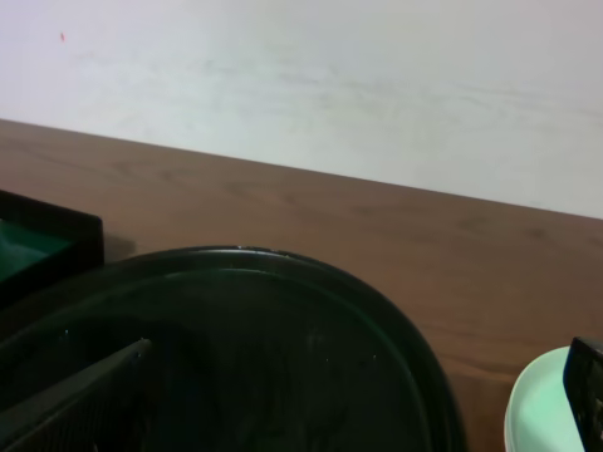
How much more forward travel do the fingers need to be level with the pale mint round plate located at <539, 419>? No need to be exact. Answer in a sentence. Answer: In the gripper's forward direction, the gap from the tips to the pale mint round plate located at <539, 419> measures 0.12 meters.
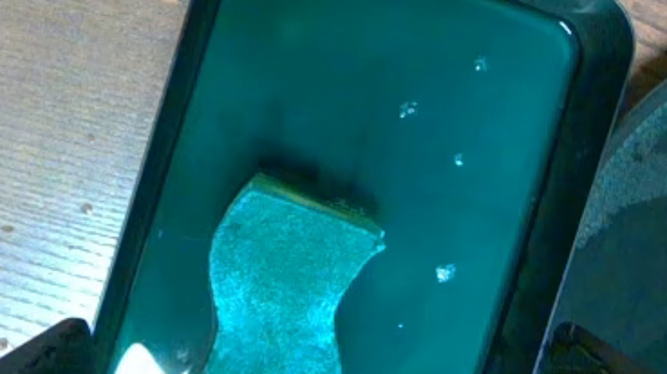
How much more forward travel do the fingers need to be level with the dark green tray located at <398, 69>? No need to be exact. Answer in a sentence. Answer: In the gripper's forward direction, the gap from the tips to the dark green tray located at <398, 69> measures 0.20 meters.
